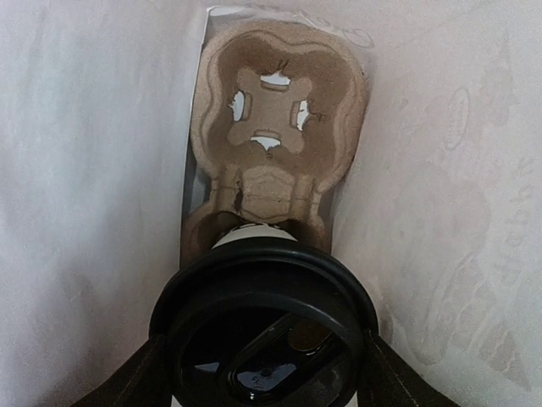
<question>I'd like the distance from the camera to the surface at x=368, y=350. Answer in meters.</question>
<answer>approximately 0.084 meters</answer>
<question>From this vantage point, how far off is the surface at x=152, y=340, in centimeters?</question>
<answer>approximately 8.5 centimeters</answer>
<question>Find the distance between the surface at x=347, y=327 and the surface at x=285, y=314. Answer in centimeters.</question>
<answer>approximately 1.9 centimeters</answer>
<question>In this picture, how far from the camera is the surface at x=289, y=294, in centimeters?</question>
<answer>approximately 7.7 centimeters</answer>
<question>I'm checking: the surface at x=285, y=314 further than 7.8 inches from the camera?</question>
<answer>no</answer>
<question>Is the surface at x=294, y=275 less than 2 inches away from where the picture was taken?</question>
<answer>no</answer>
